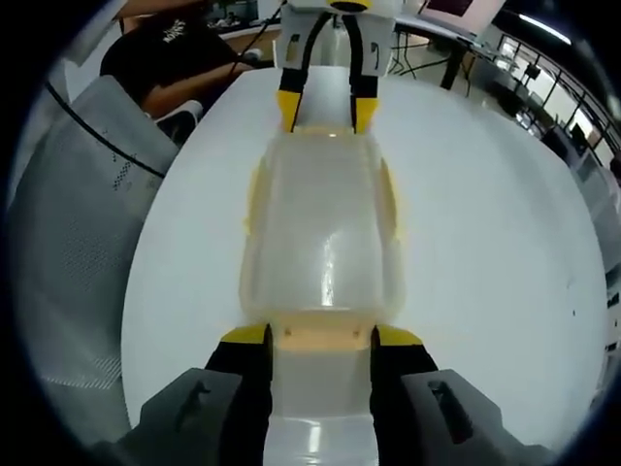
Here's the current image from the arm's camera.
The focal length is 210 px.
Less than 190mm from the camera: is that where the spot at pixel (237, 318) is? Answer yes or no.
Yes
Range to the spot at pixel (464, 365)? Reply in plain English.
Roughly 104mm from the viewpoint.
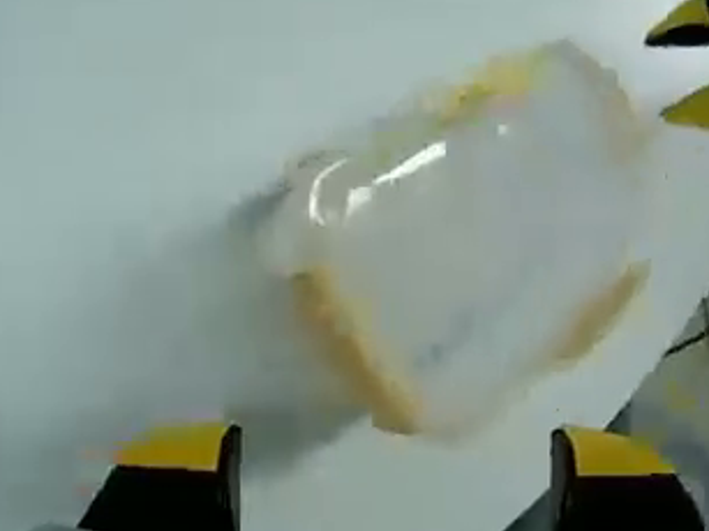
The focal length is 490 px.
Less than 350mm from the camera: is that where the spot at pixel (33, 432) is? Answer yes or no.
Yes
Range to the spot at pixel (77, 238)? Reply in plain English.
Roughly 172mm from the viewpoint.
